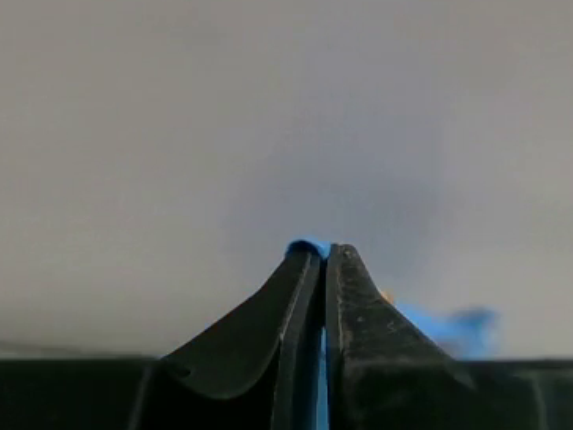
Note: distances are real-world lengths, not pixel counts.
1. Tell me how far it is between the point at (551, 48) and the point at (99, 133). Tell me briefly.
Just about 13.9 inches.
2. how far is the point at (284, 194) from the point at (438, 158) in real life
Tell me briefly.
Roughly 5.4 inches in a straight line.
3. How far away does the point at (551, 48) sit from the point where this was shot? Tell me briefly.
Estimated at 16.5 inches.
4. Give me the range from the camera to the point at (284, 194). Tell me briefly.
21.4 inches or so.
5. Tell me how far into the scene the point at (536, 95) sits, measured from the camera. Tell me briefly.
Approximately 17.7 inches.
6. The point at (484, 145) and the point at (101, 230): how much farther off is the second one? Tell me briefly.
The point at (101, 230) sits 4.0 inches further back.
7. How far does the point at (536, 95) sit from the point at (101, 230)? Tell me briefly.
It comes to 15.8 inches.
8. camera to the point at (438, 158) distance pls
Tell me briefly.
It's about 19.8 inches away.
